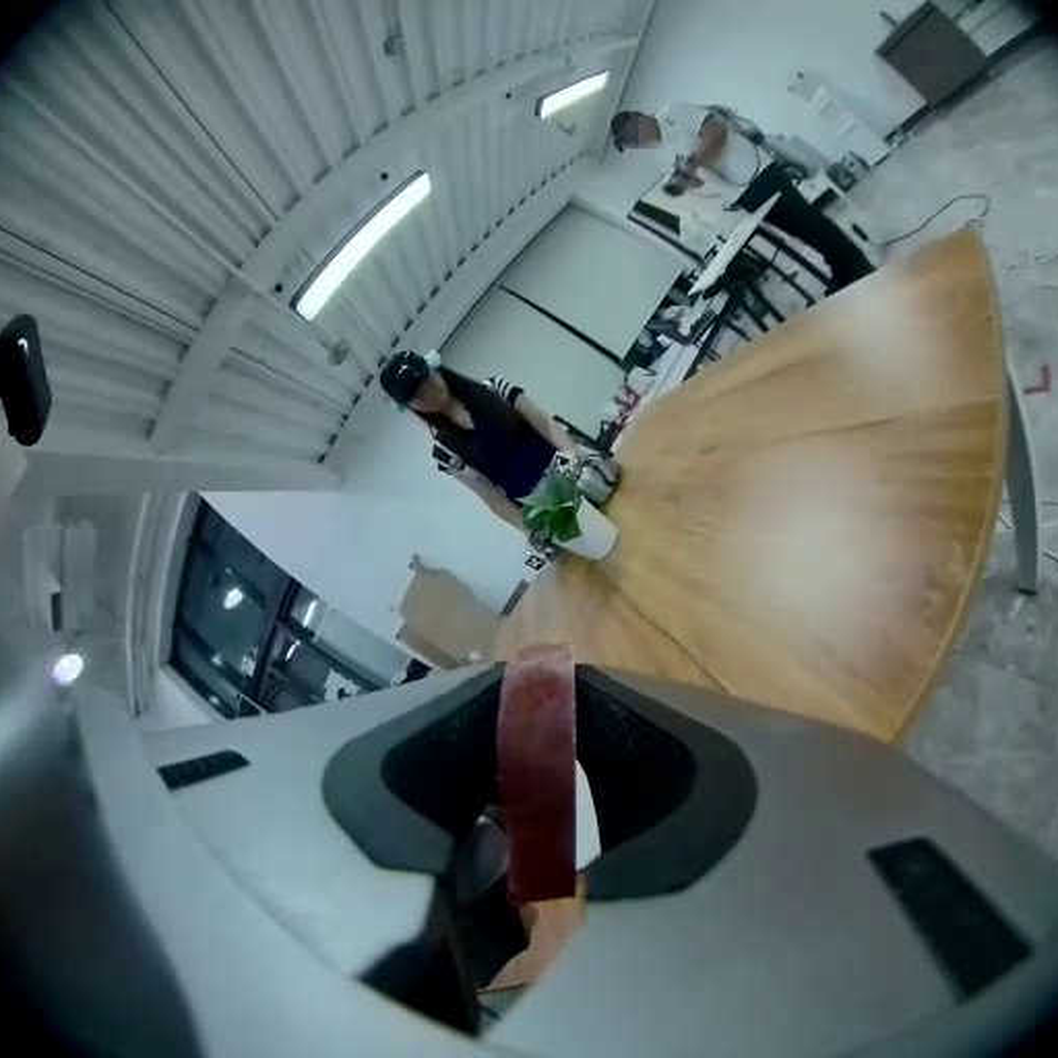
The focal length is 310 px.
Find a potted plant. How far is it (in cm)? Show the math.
Position in the image: (561, 515)
Edge pixels: (548, 542), (588, 502)
Size in the image = sqrt((588 - 548)^2 + (542 - 502)^2) = 57 px
True size ≈ 10.7 cm
Distance from the camera = focal length * true size / size in the image = 310 * 10.7 / 57 = 58.2 cm
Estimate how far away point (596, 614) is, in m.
0.508
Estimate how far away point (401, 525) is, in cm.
315.9
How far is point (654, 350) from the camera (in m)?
3.369
